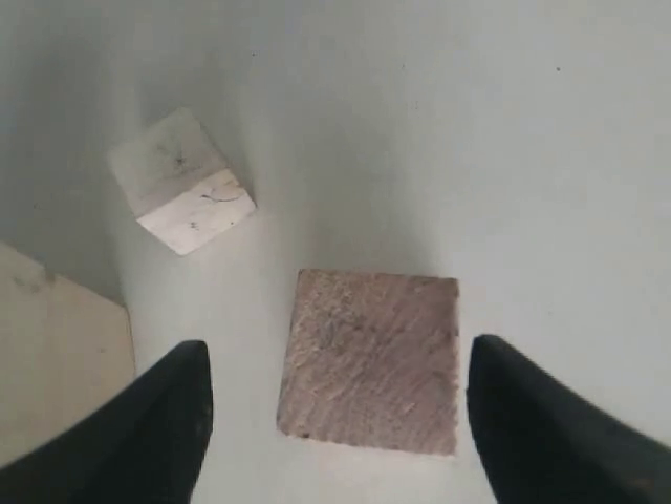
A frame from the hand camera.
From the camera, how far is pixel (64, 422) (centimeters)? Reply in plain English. The z-distance from the camera to pixel (64, 422) is 15.9 cm.
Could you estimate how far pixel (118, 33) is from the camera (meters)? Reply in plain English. Measured from the camera, pixel (118, 33) is 0.309 m away.
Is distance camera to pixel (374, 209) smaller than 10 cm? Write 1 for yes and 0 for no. 0
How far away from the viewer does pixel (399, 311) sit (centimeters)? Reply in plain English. In this image, the depth of pixel (399, 311) is roughly 15.4 cm.
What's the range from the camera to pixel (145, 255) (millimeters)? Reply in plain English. The distance between the lens and pixel (145, 255) is 235 mm.
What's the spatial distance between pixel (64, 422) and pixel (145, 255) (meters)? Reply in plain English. As the crow flies, pixel (64, 422) to pixel (145, 255) is 0.090 m.
